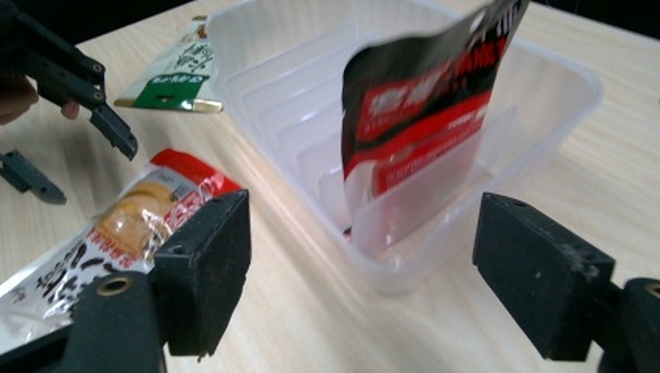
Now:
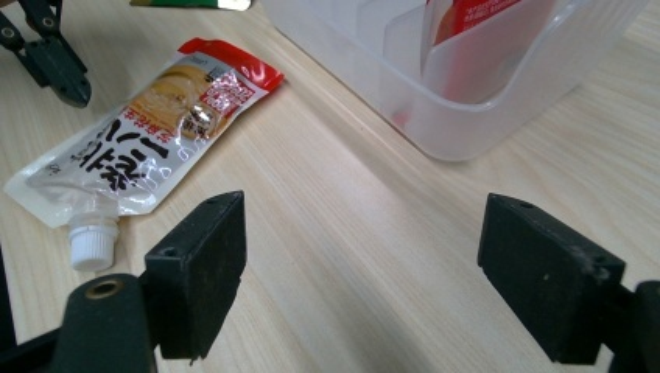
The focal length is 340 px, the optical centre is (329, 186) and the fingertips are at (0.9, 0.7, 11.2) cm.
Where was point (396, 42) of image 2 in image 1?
[329, 195]
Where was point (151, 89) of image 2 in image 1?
[118, 209]
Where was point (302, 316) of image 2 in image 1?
out of view
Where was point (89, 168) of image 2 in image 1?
[51, 299]
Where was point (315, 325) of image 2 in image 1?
out of view
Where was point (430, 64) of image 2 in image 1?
[356, 223]
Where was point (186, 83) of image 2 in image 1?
[151, 202]
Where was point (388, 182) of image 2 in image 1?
[331, 310]
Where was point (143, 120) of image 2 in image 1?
[109, 243]
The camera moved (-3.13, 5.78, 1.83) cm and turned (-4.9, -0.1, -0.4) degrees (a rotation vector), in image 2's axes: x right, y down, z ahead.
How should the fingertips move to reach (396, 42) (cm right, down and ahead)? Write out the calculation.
Match in image 1: (329, 195)
Lens distortion: small
Corrected for the turn = (329, 195) rotated by (4.9, 0.1, 0.4) degrees = (330, 166)
Disparity in y = 166 - 42 = 124 px
Pixels from centre = 166 - 186 = -20 px
Depth = (focal length · move down - pixels from centre · move ahead) / disparity = (340 · 5.78 - (-20) · 1.83) / 124 = (1965.2 - (-36.6)) / 124 = 2001.8 / 124 = 16.1 cm
Right of the camera = (x - centre x) · depth / focal length = (396 - 329) · 16.1 / 340 = 3.2 cm
Down from the camera = (y - centre y) · depth / focal length = (42 - 186) · 16.1 / 340 = -6.8 cm
From the fingertips = (right, down, depth) - fingertips = (3.2, -6.8, 16.1) - (0.9, 0.7, 11.2) = (2.3, -7.5, 4.9) cm
Is that point where the fingertips would close? no
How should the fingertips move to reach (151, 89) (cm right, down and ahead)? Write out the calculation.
Match in image 1: (118, 209)
Lens distortion: small
Corrected for the turn = (118, 209) rotated by (4.9, 0.1, 0.4) degrees = (119, 178)
Disparity in y = 178 - 89 = 89 px
Pixels from centre = 178 - 186 = -8 px
Depth = (focal length · move down - pixels from centre · move ahead) / disparity = (340 · 5.78 - (-8) · 1.83) / 89 = (1965.2 - (-14.64)) / 89 = 1979.84 / 89 = 22.2 cm
Right of the camera = (x - centre x) · depth / focal length = (151 - 329) · 22.2 / 340 = -11.6 cm
Down from the camera = (y - centre y) · depth / focal length = (89 - 186) · 22.2 / 340 = -6.3 cm
From the fingertips = (right, down, depth) - fingertips = (-11.6, -6.3, 22.2) - (0.9, 0.7, 11.2) = (-12.5, -7.0, 11.0) cm
Is that point where the fingertips would close? no
